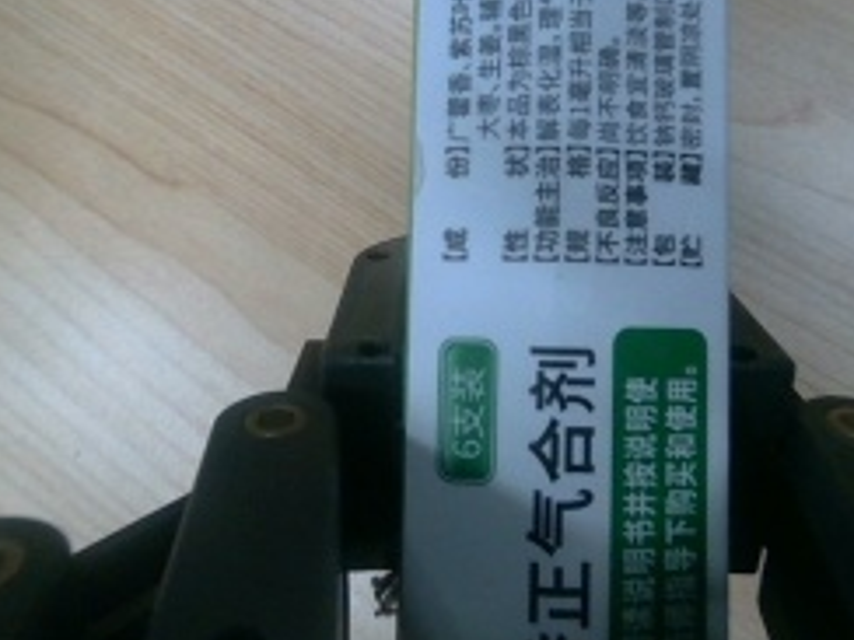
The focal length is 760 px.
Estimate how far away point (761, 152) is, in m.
0.178
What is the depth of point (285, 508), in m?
0.061
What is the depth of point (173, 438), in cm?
18.4
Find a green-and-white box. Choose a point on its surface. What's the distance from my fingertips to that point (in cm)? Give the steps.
Where the fingertips would meet: pixel (506, 309), depth ≈ 11.2 cm
Green-and-white box: pixel (572, 194), depth ≈ 7.2 cm
Ahead = object depth - fingertip depth = 7.2 - 11.2 = -4.0 cm
Right of the fingertips ≈ 0.3 cm
Down from the fingertips ≈ -1.3 cm
Distance = √(ahead² + right² + down²) = √((-4.0)² + 0.3² + (-1.3)²) = 4.2 cm
